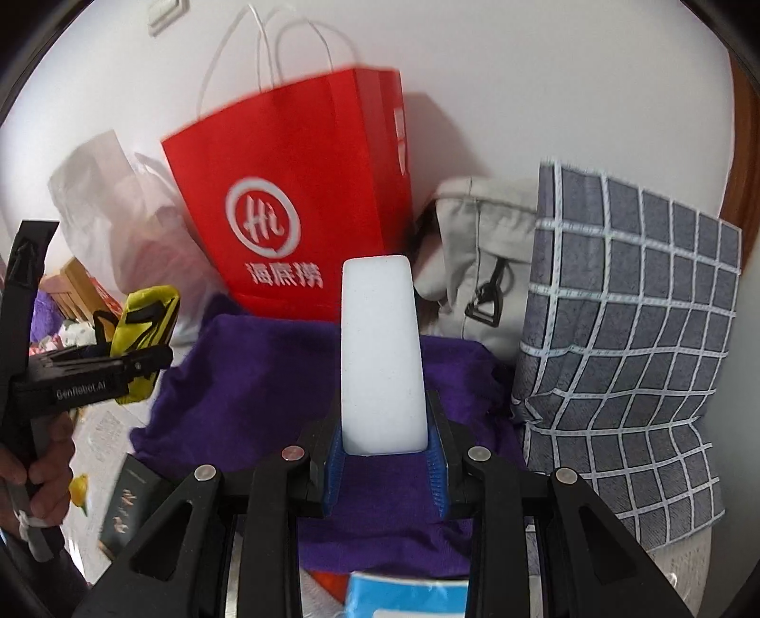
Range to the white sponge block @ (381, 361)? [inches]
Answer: Approx. 4.2 in
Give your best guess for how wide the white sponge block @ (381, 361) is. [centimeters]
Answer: Approx. 3.0 cm
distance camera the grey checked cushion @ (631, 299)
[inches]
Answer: Approx. 6.1 in
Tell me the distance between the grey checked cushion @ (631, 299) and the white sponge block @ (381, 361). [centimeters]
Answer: Approx. 18.8 cm
